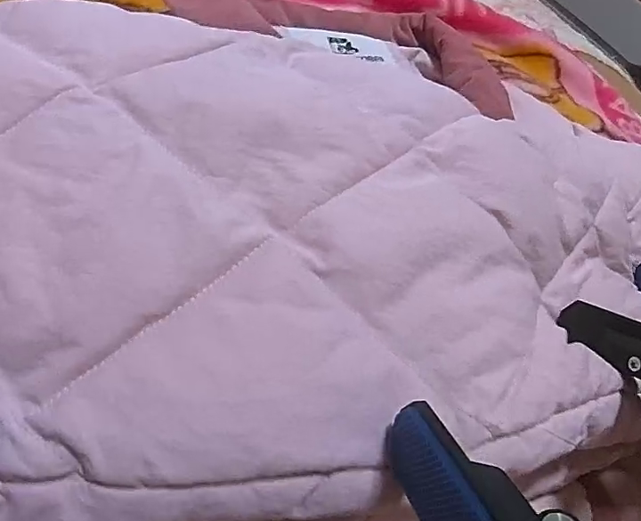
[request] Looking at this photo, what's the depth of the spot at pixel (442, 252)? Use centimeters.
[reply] 16 centimeters
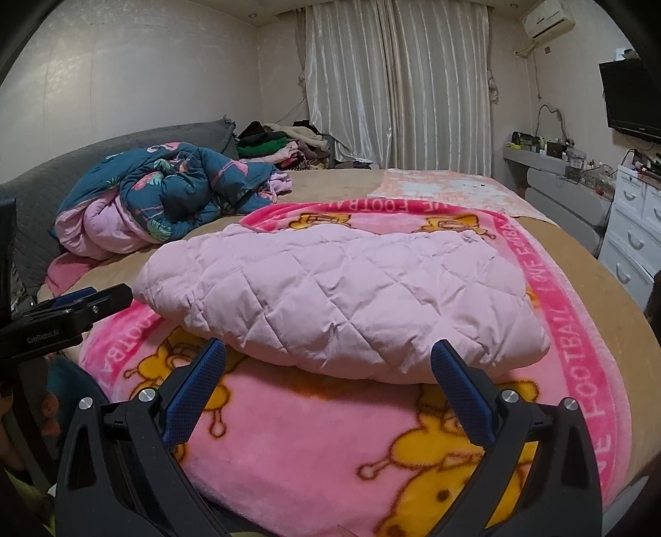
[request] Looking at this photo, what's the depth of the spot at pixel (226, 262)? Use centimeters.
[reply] 34 centimeters
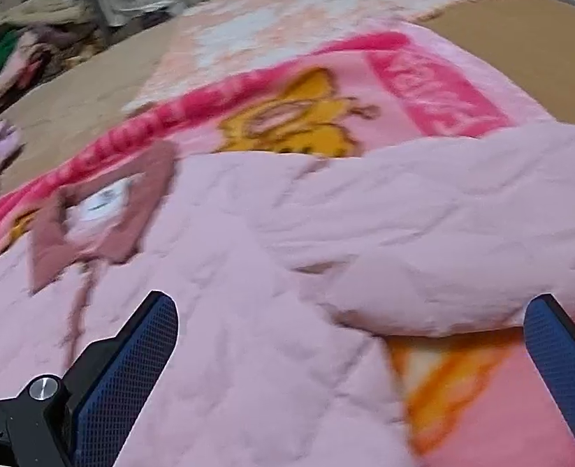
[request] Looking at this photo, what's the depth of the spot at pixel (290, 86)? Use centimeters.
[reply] 54 centimeters
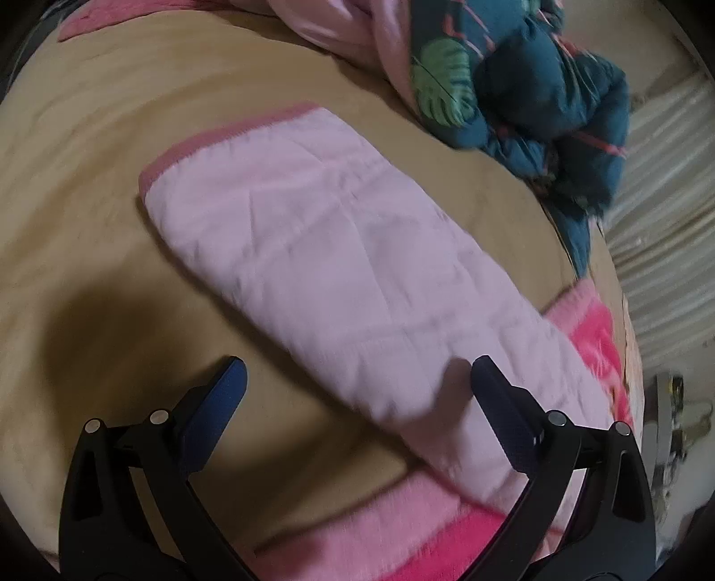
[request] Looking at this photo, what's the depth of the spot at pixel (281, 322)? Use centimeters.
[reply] 11 centimeters
